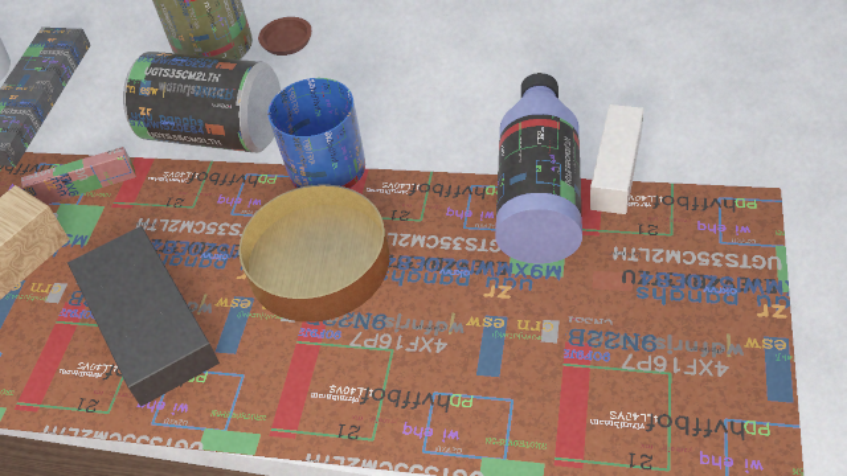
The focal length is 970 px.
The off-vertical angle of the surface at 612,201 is 0°.
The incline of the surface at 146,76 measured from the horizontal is 19°.
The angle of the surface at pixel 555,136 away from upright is 66°.
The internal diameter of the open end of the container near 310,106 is 6 centimetres.
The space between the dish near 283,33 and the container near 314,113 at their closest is 12 centimetres.
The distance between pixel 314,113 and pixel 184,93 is 10 centimetres.
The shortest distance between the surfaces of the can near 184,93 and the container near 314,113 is 2 centimetres.
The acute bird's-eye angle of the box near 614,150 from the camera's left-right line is 75°.
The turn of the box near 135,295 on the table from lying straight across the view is 58°.
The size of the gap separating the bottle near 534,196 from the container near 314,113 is 11 centimetres.
